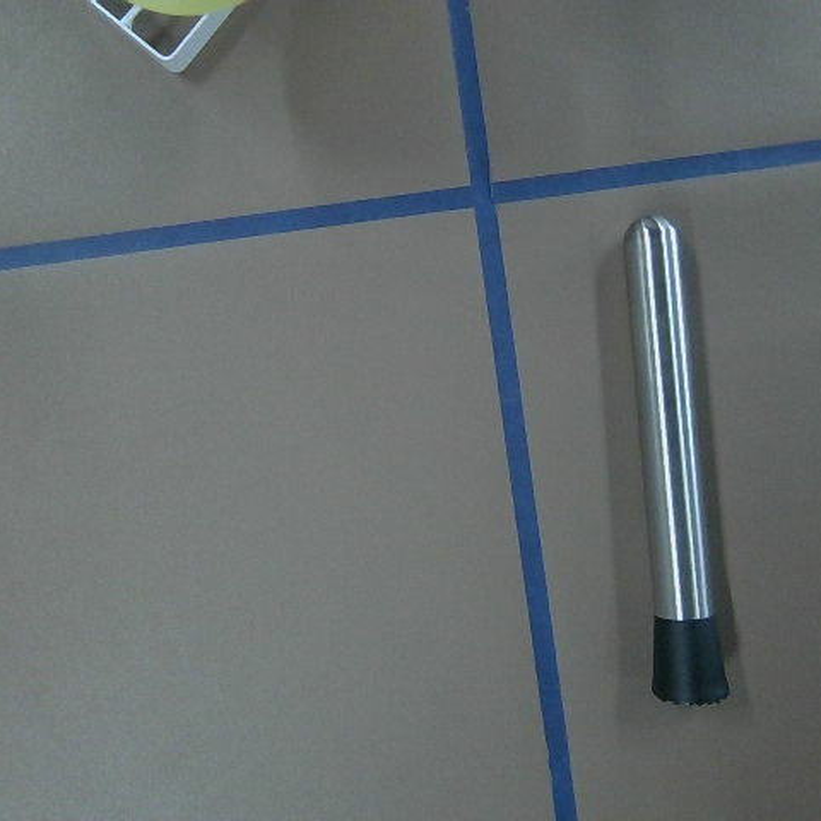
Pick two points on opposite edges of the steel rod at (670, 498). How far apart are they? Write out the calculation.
Actual size ≈ 21.1 cm
Edges: (641, 218), (692, 706)
Apparent size = √((692 − 641)² + (706 − 218)²) = 491 px
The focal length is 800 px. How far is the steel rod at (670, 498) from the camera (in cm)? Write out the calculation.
Depth = focal length × actual size / apparent size = 800 × 21.1 / 491 = 34.4 cm
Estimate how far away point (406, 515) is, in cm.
36.2
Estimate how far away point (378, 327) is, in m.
0.360
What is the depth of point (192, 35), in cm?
34.4
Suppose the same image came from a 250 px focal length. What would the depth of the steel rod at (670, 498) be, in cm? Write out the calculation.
Depth = focal length × actual size / apparent size = 250 × 21.1 / 491 = 10.7 cm
